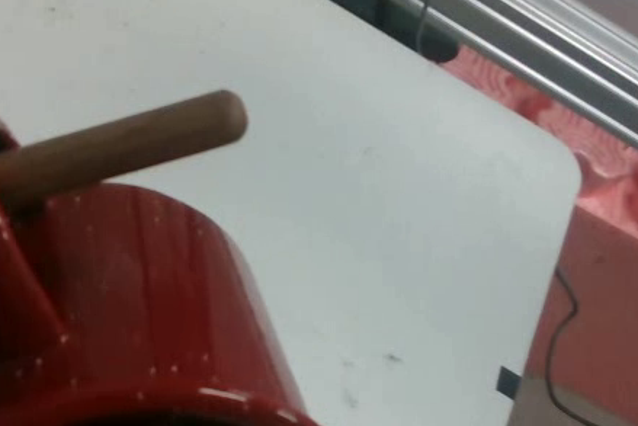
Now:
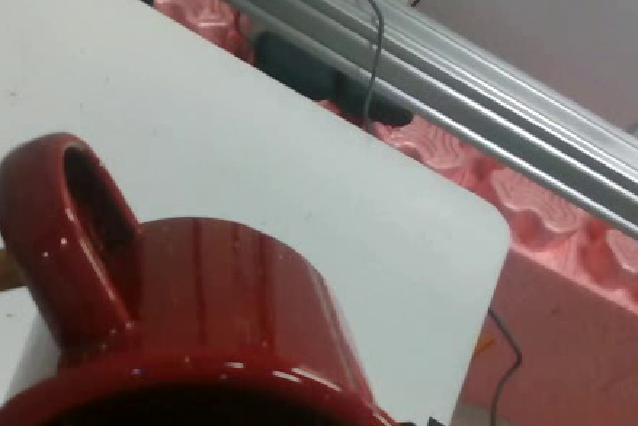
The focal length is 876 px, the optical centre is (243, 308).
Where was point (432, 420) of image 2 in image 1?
[504, 370]
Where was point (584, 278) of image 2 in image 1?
[631, 226]
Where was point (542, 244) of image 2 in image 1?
[590, 190]
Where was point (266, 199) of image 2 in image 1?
[323, 134]
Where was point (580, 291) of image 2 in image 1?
[626, 239]
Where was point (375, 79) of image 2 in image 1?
[428, 8]
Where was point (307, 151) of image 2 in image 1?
[366, 82]
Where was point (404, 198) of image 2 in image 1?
[469, 134]
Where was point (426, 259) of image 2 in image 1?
[493, 201]
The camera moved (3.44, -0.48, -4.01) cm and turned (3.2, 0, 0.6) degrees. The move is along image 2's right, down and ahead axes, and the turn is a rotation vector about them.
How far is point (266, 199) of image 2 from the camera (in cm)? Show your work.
Same point in image 1: (323, 134)
Lens distortion: small
Corrected for the turn = (323, 134) rotated by (-3.2, 0, -0.6) degrees = (321, 184)
Parallax in x = 321 − 266 = 55 px
Pixels from centre = 321 − 243 = 78 px
Depth = (focal length × move right − pixels from centre × move ahead) / parallax = (876 × 3.44 − 78 × (-4.01)) / 55 = (3013.44 − (-312.78)) / 55 = 3326.22 / 55 = 60.5 cm
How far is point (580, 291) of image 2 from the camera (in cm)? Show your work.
Same point in image 1: (626, 239)
Lens distortion: small
Corrected for the turn = (626, 239) rotated by (-3.2, 0, -0.6) degrees = (624, 284)
Parallax in x = 624 − 580 = 44 px
Pixels from centre = 624 − 243 = 381 px
Depth = (focal length × move right − pixels from centre × move ahead) / parallax = (876 × 3.44 − 381 × (-4.01)) / 44 = (3013.44 − (-1527.81)) / 44 = 4541.25 / 44 = 103.2 cm
